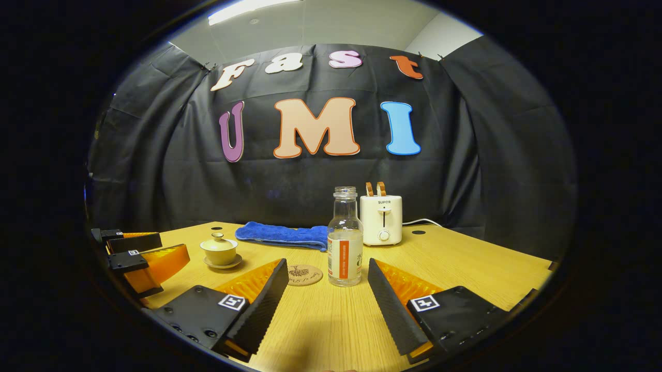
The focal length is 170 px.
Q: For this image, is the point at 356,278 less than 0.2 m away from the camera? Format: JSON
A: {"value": false}
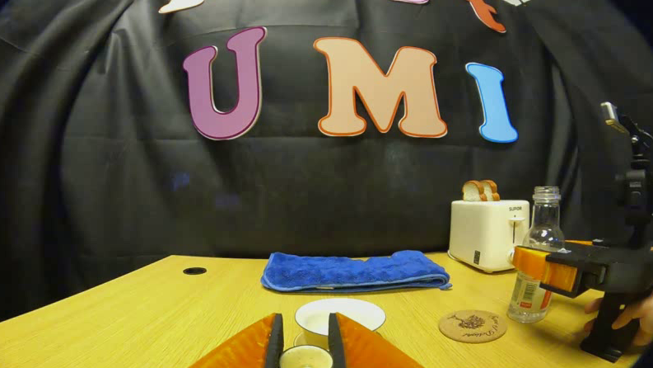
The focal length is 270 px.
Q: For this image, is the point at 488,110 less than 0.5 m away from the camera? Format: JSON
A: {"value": false}
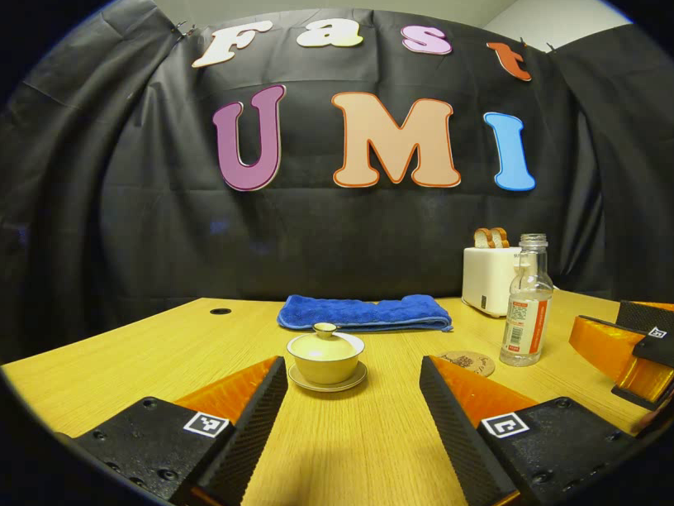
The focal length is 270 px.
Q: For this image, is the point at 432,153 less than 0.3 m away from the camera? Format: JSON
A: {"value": false}
